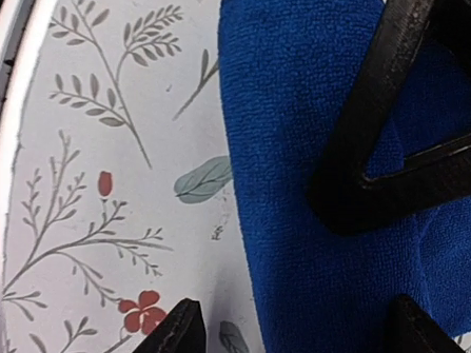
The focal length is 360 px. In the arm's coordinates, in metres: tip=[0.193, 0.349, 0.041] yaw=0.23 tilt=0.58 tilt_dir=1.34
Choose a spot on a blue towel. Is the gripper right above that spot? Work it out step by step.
Blue towel: pixel (298, 25)
Where the gripper would land: (294, 314)
Error right in the picture ≈ -0.001 m
Error up in the picture ≈ 0.077 m
Picture right, in the arm's axes = (cos(yaw), sin(yaw)) = (cos(0.23), sin(0.23)) = (0.974, 0.228)
Picture up, in the arm's axes = (-sin(yaw), cos(yaw)) = (-0.228, 0.974)
Move = error right × picture right + error up × picture up = -0.001 × (0.974, 0.228) + 0.077 × (-0.228, 0.974) = (-0.019, 0.075) m
Goal = tip + move = (0.193, 0.349) + (-0.019, 0.075) = (0.174, 0.424) m
Distance to move = √((-0.019)² + 0.075²) = 0.077 m
Lined up (within 0.02 m)? 0.077 ≥ 0.02, so no
